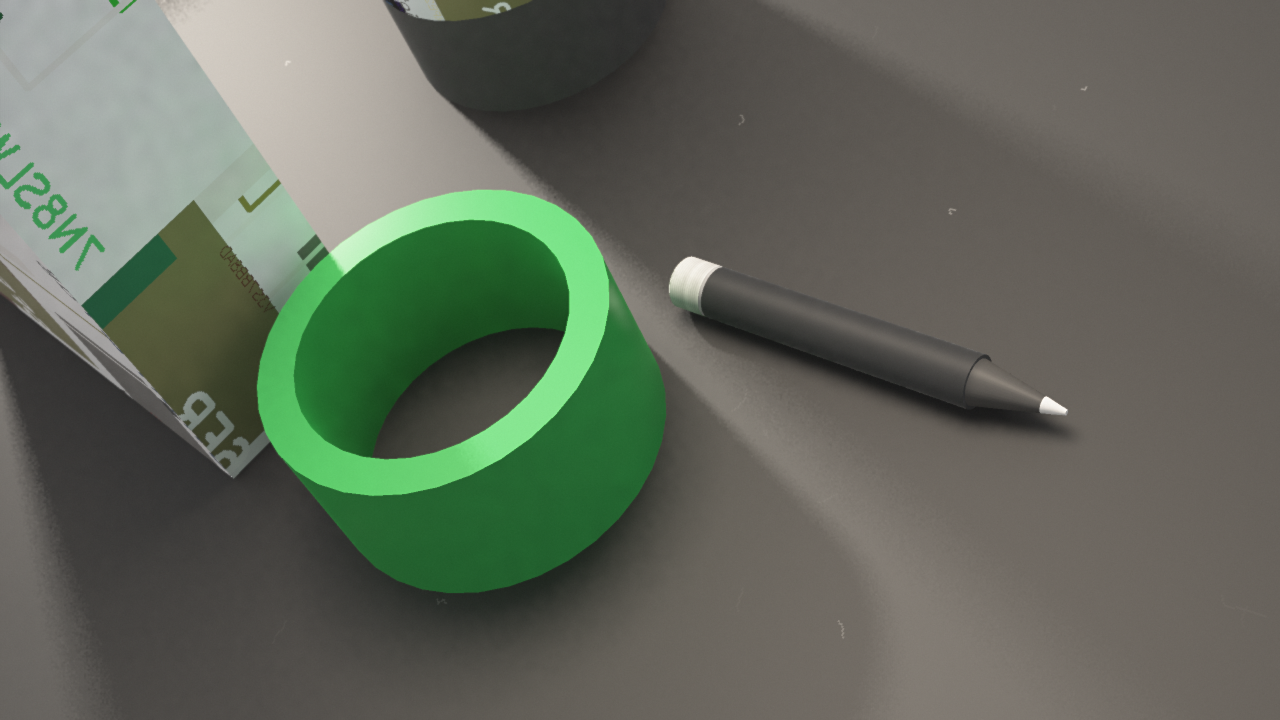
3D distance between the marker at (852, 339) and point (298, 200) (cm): 21
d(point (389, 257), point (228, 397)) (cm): 6
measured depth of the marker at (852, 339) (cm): 47
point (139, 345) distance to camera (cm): 48
